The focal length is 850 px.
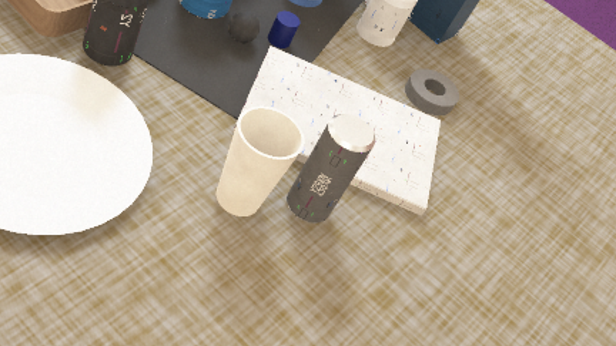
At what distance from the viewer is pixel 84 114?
95.3cm

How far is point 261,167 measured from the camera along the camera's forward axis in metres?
0.875

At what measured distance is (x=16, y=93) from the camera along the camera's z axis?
3.064 ft

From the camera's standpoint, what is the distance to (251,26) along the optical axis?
1.110m

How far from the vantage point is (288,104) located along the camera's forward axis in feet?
3.521

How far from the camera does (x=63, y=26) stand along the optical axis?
1.011 metres

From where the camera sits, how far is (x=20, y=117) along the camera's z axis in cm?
91.5

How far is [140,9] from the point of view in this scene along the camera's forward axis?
96.3cm

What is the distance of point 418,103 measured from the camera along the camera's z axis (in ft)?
3.887
